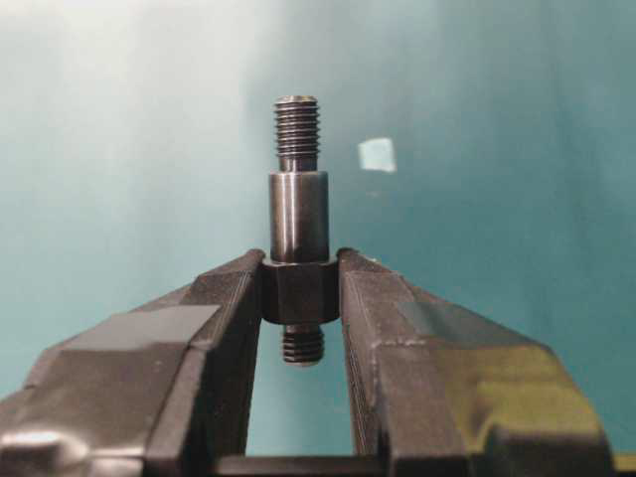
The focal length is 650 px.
1. Of the shaft at pixel [298, 214] and the scrap at pixel [378, 153], which has the smaller depth?
The shaft
2. How far away does point [517, 110] sit from the point where this was shot?
About 25 centimeters
3. How far away does point [426, 132] sit from the point where this was shot?
About 25 centimeters
4. Depth estimate for point [471, 264], please.
About 23 centimeters
5. If I'm looking through this camera, how far away is point [240, 184]?
About 25 centimeters
6. What's the depth to point [389, 146]?
About 25 centimeters
